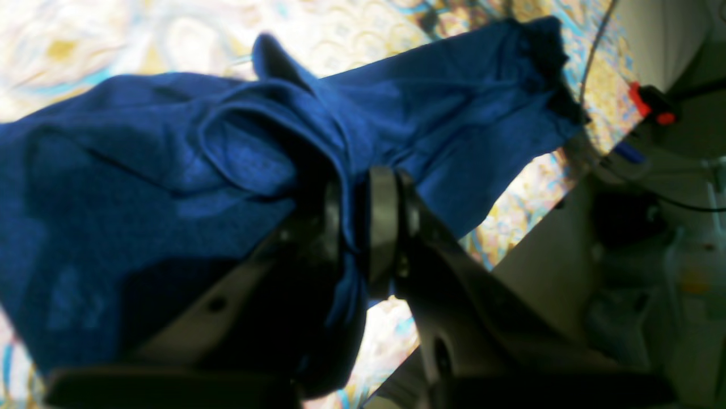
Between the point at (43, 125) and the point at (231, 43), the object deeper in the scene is the point at (231, 43).
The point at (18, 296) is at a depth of five inches.
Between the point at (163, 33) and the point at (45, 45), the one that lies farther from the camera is the point at (163, 33).
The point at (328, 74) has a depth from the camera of nine inches.
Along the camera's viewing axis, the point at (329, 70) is nine inches out.
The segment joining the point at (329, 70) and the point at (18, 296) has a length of eight inches.
